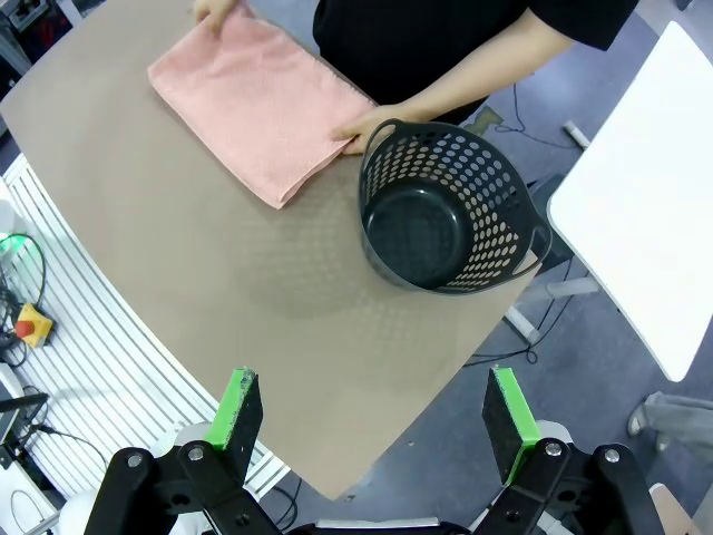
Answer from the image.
**Question:** Work out how far the basket @ column 446, row 212 is from the camera's viewpoint. Report lengths in inches. Return JSON.
**Answer:** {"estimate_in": 28.6}

**Question:** How far does the towel @ column 245, row 107 lie from the point of view of this shot (inches)? Return JSON.
**Answer:** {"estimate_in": 27.6}

**Question:** What depth does the camera see point column 593, row 352 at (inches)? Return JSON.
**Answer:** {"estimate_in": 67.5}

